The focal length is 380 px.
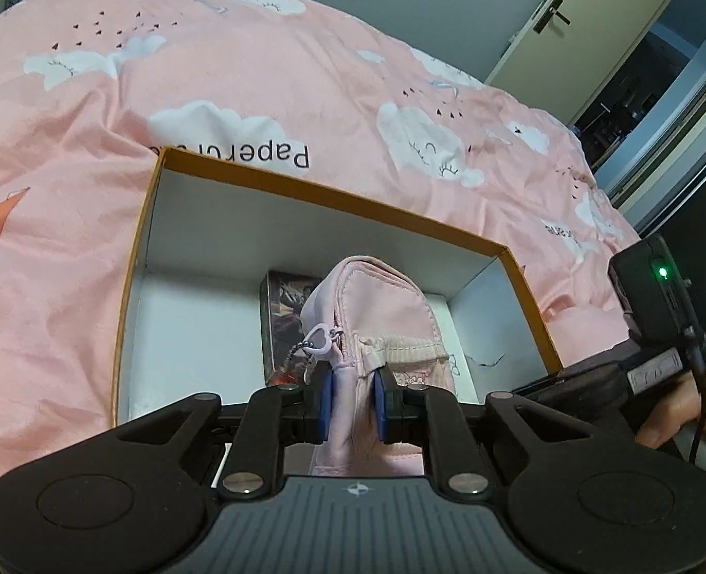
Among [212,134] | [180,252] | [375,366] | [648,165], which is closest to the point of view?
[375,366]

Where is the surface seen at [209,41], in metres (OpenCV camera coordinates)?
(-0.156, -0.265, 0.334)

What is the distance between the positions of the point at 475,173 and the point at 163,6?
0.597 metres

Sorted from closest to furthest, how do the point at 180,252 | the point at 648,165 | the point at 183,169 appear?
the point at 183,169 < the point at 180,252 < the point at 648,165

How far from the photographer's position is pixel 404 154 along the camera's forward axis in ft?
1.511

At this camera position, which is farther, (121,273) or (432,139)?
(432,139)

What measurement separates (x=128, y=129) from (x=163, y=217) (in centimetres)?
14.4

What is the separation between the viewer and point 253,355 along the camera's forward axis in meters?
0.251

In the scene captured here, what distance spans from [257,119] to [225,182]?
0.505ft

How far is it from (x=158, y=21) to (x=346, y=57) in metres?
0.309

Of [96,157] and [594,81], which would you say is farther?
[594,81]

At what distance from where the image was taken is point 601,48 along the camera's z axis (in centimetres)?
150.5

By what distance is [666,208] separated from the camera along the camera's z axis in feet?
4.699

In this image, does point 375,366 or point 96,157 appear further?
point 96,157

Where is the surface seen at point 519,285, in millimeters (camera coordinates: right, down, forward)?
(135, -1, 293)

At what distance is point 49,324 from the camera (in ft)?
0.576

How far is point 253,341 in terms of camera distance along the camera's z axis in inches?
10.12

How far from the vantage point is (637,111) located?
2.554m

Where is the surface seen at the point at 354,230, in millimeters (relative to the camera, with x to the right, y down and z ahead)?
(1, -38, 259)

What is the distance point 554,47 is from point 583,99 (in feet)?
1.668

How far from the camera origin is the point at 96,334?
194 millimetres

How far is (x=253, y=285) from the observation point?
0.282m

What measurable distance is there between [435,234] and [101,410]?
9.86 inches
